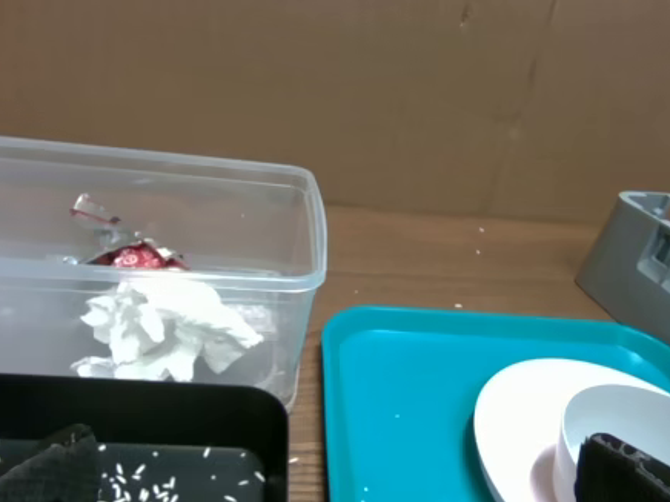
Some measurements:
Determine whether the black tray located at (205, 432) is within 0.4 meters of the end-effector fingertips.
Yes

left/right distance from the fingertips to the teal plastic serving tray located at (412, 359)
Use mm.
Approximately 54 millimeters right.

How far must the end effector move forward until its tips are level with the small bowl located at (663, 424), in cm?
Around 16.4 centimeters to go.

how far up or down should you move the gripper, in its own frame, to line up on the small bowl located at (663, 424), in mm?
Shift 144 millimeters down.

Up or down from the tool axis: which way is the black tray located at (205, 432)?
You'd move down.

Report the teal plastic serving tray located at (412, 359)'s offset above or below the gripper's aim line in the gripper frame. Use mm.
Move 152 millimeters down.

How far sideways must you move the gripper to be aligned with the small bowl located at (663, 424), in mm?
It comes to 199 millimeters right.

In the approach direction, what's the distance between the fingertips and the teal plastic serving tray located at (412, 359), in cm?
24.4 centimeters from the fingertips.

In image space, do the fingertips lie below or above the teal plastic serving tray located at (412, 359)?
In the image, the fingertips are below the teal plastic serving tray located at (412, 359).

